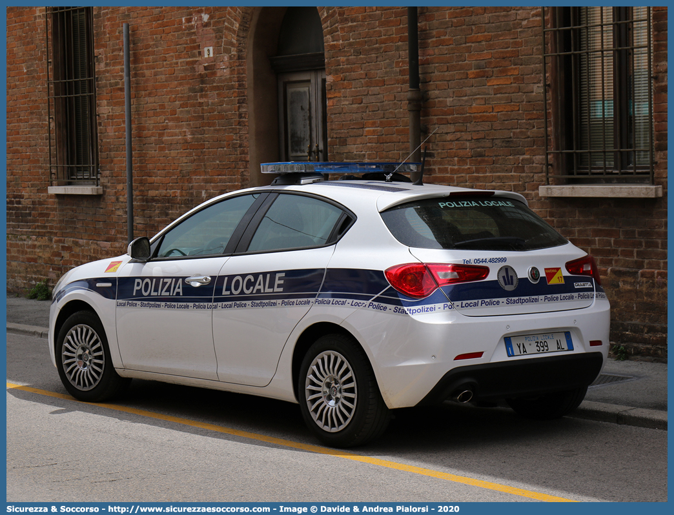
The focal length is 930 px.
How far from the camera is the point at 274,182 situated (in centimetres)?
666

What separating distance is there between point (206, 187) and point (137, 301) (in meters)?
5.86

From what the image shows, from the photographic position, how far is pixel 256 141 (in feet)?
39.8

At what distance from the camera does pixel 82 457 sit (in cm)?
556

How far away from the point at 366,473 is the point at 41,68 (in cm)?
1151

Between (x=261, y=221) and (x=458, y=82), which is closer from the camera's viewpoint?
(x=261, y=221)

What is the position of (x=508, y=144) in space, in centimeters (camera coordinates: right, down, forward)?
(174, -114, 943)

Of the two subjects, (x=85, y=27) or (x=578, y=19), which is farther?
(x=85, y=27)

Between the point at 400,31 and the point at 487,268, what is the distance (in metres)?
5.41

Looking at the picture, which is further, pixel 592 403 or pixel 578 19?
pixel 578 19

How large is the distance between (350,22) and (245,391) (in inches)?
228

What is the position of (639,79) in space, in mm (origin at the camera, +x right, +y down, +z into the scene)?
(2826, -1662, 8680)

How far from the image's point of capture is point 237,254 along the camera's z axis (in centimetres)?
630

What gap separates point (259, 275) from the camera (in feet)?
20.0

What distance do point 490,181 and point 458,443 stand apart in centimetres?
429

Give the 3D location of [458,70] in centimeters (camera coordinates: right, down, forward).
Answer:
(128, -197, 974)

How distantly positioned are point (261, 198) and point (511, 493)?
9.10ft

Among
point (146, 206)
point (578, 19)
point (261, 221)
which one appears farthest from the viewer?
point (146, 206)

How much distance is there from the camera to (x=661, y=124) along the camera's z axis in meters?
8.28

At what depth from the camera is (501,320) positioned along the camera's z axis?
541 cm

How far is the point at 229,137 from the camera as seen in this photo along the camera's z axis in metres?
12.2

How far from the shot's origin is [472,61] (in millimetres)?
9633

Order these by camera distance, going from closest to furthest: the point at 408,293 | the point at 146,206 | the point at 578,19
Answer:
the point at 408,293
the point at 578,19
the point at 146,206
